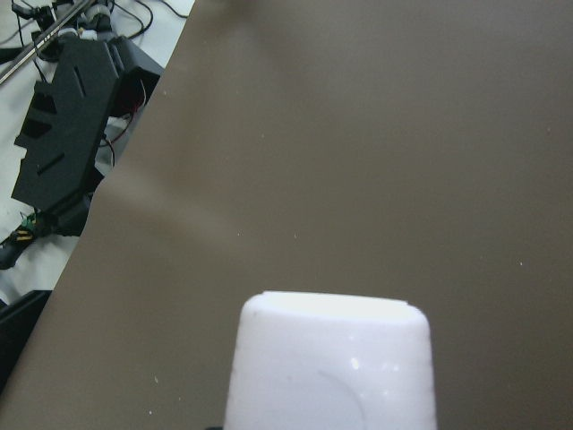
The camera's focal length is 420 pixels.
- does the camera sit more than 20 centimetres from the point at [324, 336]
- No.
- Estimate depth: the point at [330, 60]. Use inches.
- 18.7 inches.
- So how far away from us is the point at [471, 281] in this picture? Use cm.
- 38.7 centimetres.
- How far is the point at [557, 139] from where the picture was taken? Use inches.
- 15.0 inches.
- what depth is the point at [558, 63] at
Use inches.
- 15.4 inches.
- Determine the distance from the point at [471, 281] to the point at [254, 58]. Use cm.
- 35.2 centimetres.
